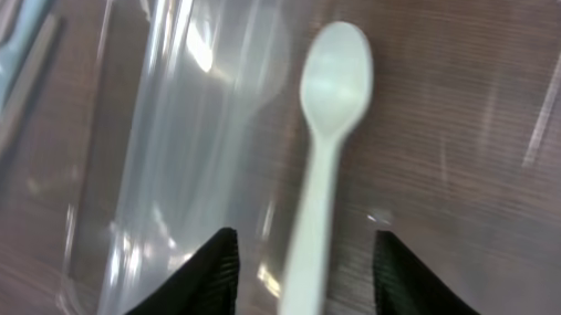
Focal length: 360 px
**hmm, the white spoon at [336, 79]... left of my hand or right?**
Right.

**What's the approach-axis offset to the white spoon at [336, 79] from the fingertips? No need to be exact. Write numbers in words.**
Ten centimetres.

